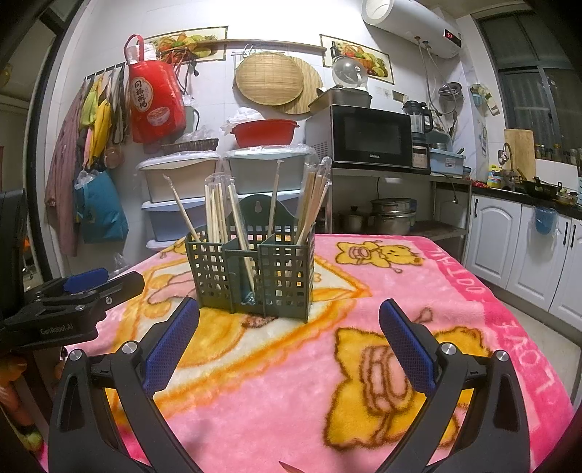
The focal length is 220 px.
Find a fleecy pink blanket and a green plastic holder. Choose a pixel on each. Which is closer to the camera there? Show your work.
Fleecy pink blanket: at (318, 396), depth ≈ 16.6 cm
Green plastic holder: at (283, 265), depth ≈ 27.2 cm
Depths: 16.6 < 27.2
Closer: fleecy pink blanket
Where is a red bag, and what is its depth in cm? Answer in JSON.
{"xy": [158, 114], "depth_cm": 75.2}
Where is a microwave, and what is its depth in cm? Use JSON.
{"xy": [358, 136], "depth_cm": 84.9}
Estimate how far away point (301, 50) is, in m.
1.013
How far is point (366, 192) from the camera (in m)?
1.356
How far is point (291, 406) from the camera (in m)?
0.156
